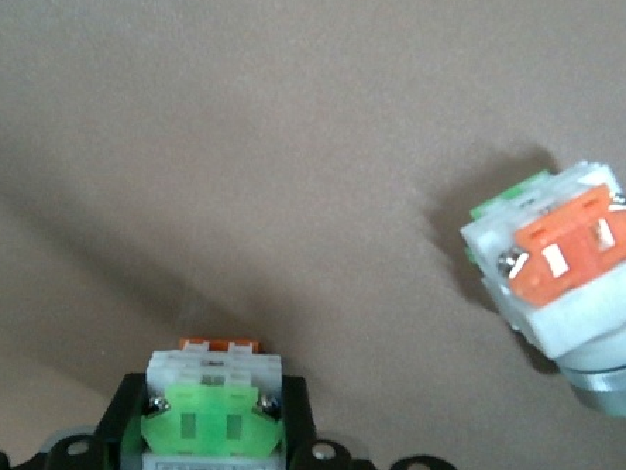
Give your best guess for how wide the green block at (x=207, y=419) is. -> 0.018 m
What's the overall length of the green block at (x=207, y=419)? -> 0.035 m
